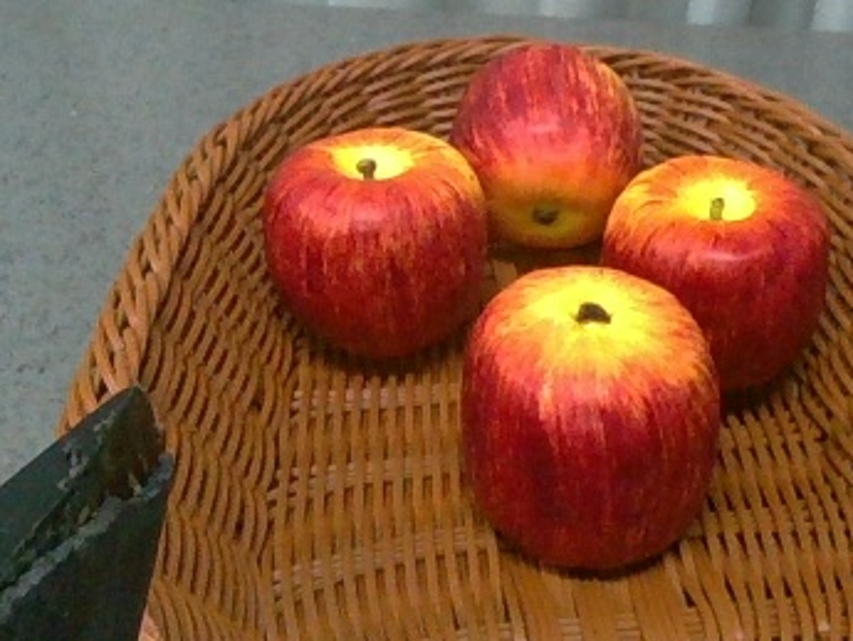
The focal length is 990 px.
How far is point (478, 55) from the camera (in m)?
0.41
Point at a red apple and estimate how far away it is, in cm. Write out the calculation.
Position in the image: (730, 236)
Edges: (651, 169), (809, 337)
Size in pixels = sqrt((809 - 651)^2 + (337 - 169)^2) = 231 px
Real size ≈ 6.8 cm
Depth = focal length * real size / size in pixels = 990 * 6.8 / 231 = 29.1 cm
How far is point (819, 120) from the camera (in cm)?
36.6
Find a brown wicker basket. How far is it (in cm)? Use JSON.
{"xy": [342, 619], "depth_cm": 23.8}
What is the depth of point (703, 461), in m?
0.24
